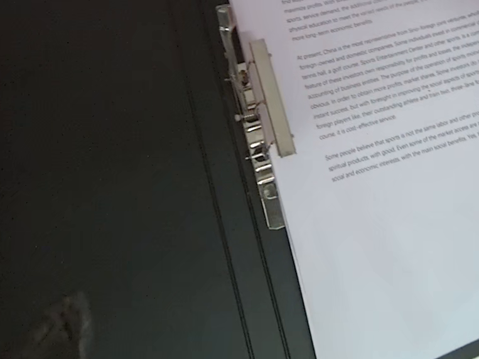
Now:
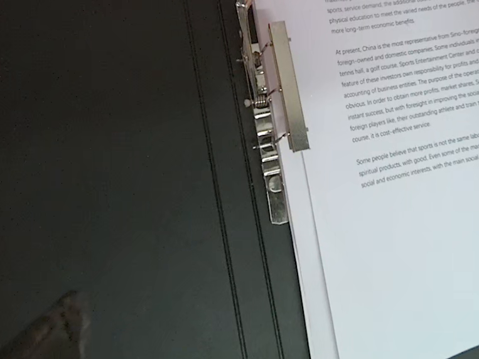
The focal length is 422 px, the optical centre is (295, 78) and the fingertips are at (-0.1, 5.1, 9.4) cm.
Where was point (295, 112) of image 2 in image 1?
[280, 121]
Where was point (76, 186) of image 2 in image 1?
[89, 210]
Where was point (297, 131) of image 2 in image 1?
[283, 138]
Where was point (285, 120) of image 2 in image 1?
[272, 130]
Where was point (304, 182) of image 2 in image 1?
[294, 186]
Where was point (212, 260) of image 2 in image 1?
[215, 269]
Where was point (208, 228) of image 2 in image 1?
[210, 240]
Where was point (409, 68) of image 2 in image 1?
[370, 65]
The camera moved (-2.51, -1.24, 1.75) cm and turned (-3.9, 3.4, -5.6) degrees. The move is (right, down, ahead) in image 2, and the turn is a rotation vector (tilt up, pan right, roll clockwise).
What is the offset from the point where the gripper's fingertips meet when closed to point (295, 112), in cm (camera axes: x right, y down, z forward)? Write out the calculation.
Match in image 1: (280, 121)
Lens distortion: small
Corrected for the turn = (280, 121) rotated by (3.9, -3.4, 5.6) degrees = (252, 89)
Parallax in x = 252 − 295 = -43 px
Pixels from centre = 252 − 295 = -43 px
Depth = (focal length × move right − pixels from centre × move ahead) ÷ parallax = (422 × (-2.51) − (-43) × 1.75) ÷ (-43) = (-1059.22 − (-75.25)) ÷ (-43) = -983.97 ÷ (-43) = 22.9 cm
Right of the camera = (x − centre x) × depth ÷ focal length = (295 − 295) × 22.9 ÷ 422 = 0.0 cm
Down from the camera = (y − centre y) × depth ÷ focal length = (112 − 78) × 22.9 ÷ 422 = 1.8 cm
From the fingertips = (right, down, depth) − fingertips = (0.0, 1.8, 22.9) − (-0.1, 5.1, 9.4) = (0.1, -3.3, 13.5) cm
Between the fingers? no
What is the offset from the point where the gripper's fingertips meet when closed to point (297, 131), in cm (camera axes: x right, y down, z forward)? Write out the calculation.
Match in image 1: (283, 138)
Lens distortion: small
Corrected for the turn = (283, 138) rotated by (3.9, -3.4, 5.6) degrees = (254, 106)
Parallax in x = 254 − 297 = -43 px
Pixels from centre = 254 − 295 = -41 px
Depth = (focal length × move right − pixels from centre × move ahead) ÷ parallax = (422 × (-2.51) − (-41) × 1.75) ÷ (-43) = (-1059.22 − (-71.75)) ÷ (-43) = -987.47 ÷ (-43) = 23.0 cm
Right of the camera ≈ 0.1 cm
Down from the camera ≈ 2.7 cm
From the fingertips = (right, down, depth) − fingertips = (0.1, 2.7, 23.0) − (-0.1, 5.1, 9.4) = (0.2, -2.4, 13.6) cm
Between the fingers? no
